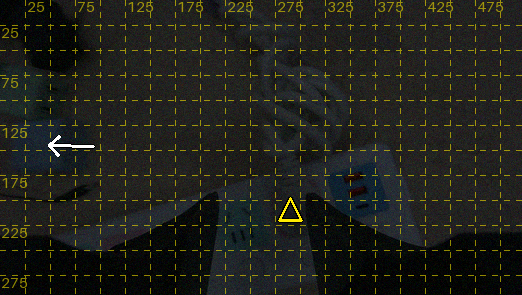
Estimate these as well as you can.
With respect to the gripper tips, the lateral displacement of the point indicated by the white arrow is 16.4 cm left.
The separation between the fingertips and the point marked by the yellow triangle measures 1.9 cm.
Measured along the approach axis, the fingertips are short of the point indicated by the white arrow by 6.0 cm.
